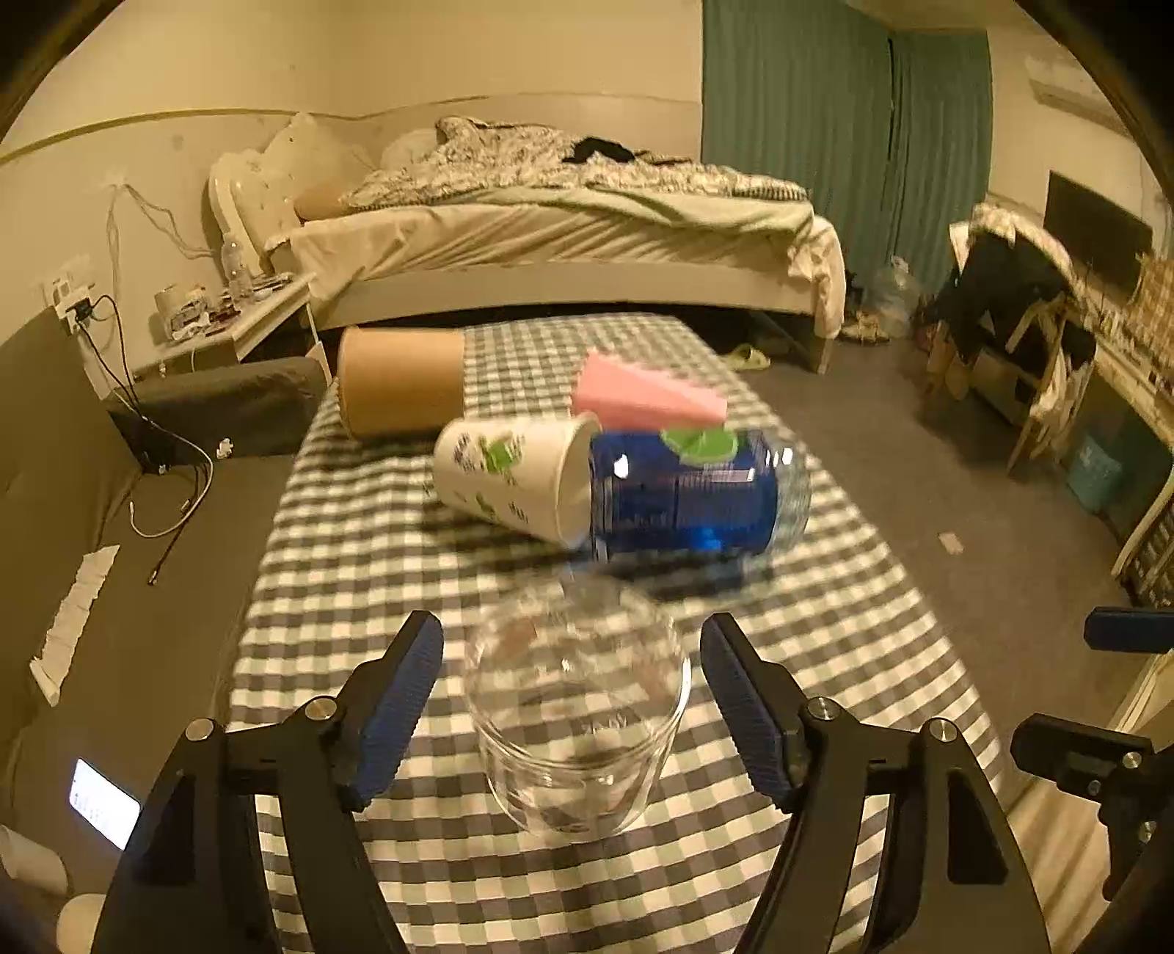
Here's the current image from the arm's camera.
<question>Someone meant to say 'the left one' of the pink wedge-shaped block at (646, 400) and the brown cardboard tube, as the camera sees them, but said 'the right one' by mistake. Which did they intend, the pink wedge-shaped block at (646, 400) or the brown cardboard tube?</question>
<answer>the brown cardboard tube</answer>
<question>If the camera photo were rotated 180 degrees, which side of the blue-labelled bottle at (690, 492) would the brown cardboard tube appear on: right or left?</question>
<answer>right</answer>
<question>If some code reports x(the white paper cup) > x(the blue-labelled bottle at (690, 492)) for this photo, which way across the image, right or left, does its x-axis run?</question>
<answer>left</answer>
